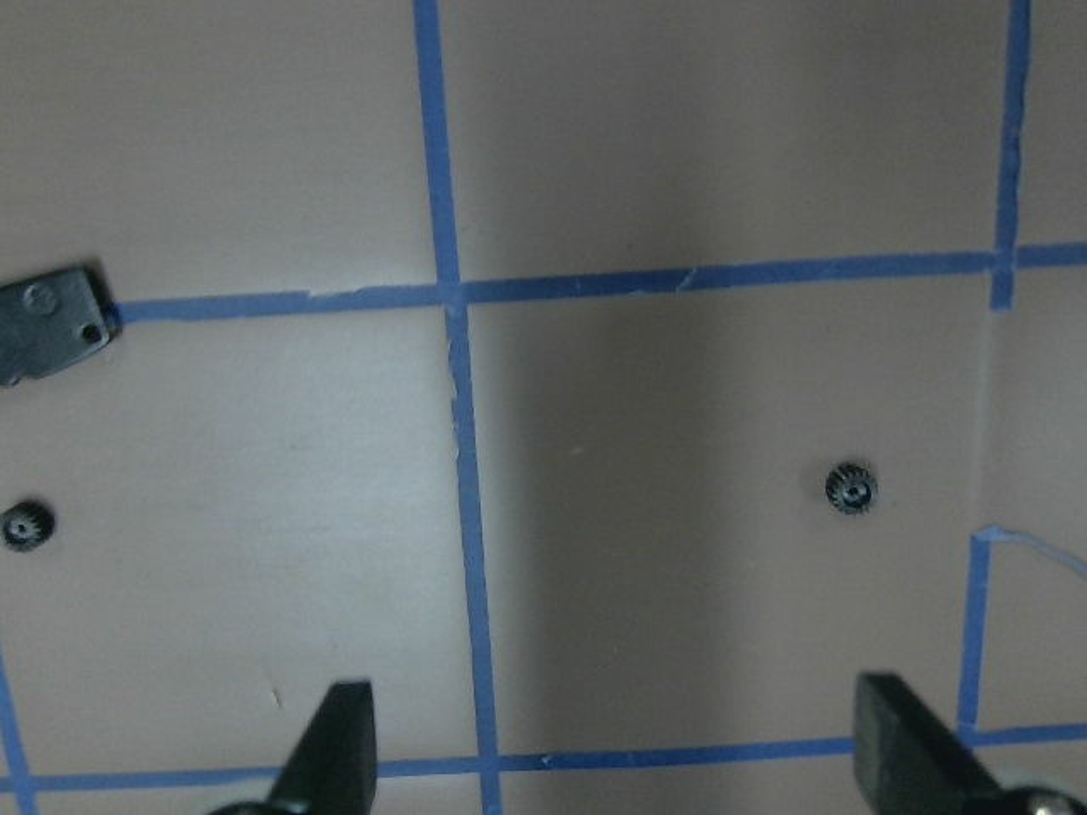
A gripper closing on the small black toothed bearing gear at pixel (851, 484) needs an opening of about 24mm.
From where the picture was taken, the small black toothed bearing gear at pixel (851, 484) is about 363mm away.
